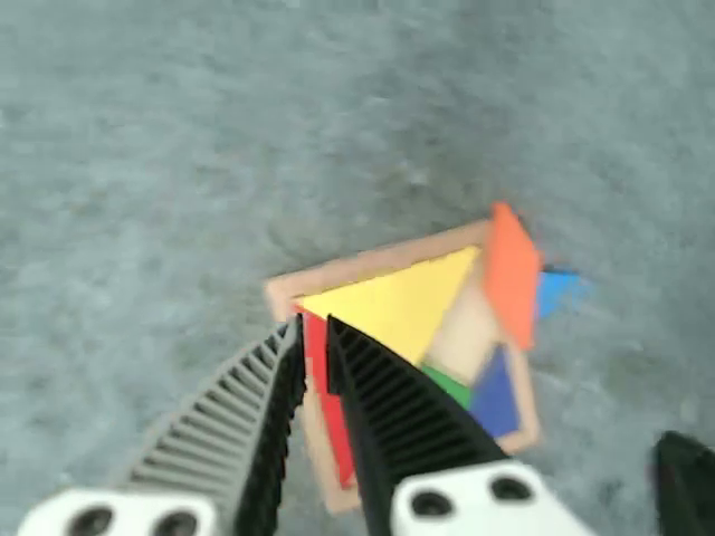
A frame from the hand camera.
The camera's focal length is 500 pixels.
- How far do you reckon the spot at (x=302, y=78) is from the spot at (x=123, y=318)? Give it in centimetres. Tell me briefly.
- distance from the spot at (x=302, y=78) to the spot at (x=123, y=318) is roughly 13.8 centimetres
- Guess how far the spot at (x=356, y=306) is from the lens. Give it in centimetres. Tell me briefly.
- The depth of the spot at (x=356, y=306) is 24.5 centimetres.
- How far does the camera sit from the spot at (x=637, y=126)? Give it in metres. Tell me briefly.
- From the lens, the spot at (x=637, y=126) is about 0.254 metres away.
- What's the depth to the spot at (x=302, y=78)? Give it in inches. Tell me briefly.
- The camera sees the spot at (x=302, y=78) at a depth of 9.2 inches.
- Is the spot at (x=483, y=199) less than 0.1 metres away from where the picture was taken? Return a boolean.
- False
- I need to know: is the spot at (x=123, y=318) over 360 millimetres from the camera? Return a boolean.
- False
